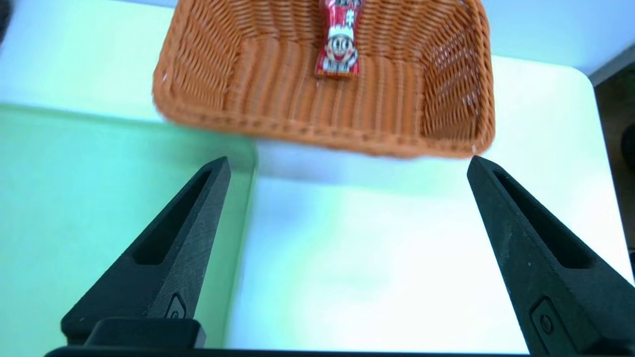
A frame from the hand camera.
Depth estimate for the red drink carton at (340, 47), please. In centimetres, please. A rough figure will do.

around 32 centimetres

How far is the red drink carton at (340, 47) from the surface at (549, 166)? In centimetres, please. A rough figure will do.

around 28 centimetres

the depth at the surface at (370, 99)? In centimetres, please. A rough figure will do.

around 37 centimetres

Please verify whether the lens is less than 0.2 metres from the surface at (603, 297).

yes

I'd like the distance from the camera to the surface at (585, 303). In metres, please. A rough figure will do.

around 0.06 metres

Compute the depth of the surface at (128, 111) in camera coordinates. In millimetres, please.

around 350 millimetres

